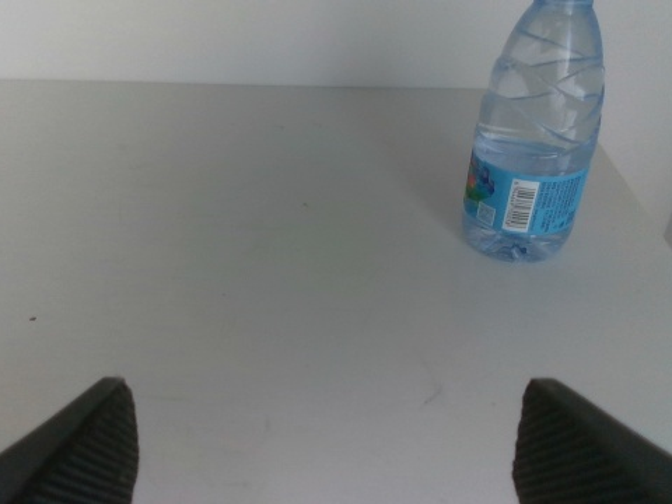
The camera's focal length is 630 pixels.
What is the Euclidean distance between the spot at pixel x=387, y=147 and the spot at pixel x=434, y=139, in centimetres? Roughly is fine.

roughly 5 cm

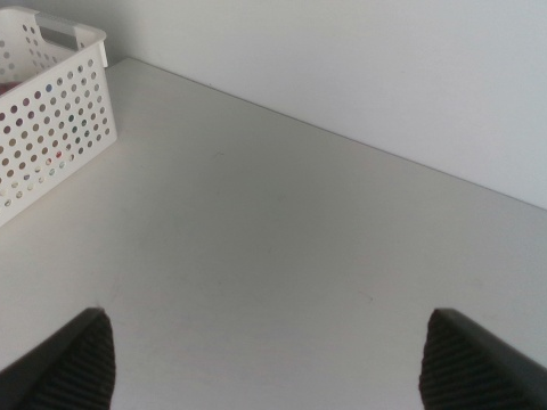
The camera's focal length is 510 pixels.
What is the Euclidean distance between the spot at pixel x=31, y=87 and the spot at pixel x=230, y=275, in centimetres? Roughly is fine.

roughly 28 cm

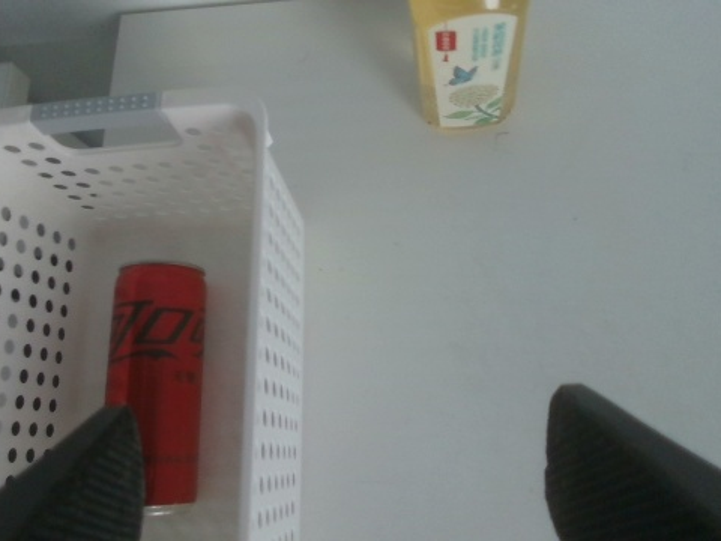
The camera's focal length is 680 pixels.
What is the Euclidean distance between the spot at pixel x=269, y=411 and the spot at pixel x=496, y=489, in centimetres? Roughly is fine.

roughly 15 cm

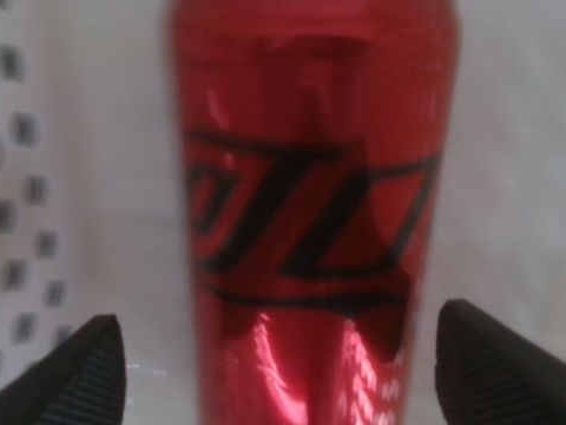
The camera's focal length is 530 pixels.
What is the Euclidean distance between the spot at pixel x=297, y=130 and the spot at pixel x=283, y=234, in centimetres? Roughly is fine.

roughly 3 cm

